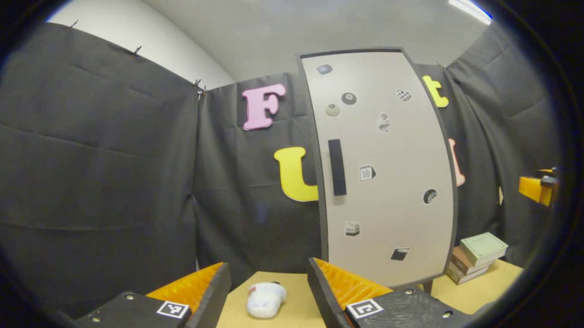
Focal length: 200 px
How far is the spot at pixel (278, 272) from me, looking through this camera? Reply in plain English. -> Somewhere near 1006 millimeters.
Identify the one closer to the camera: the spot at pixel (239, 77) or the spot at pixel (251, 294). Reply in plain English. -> The spot at pixel (251, 294) is nearer.
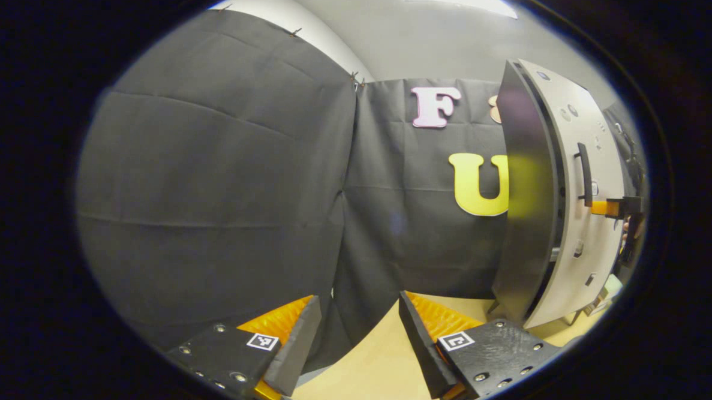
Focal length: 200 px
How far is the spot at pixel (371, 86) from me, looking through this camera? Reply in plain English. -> Somewhere near 1224 millimeters.
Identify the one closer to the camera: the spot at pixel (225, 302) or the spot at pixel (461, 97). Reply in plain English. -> The spot at pixel (225, 302) is nearer.
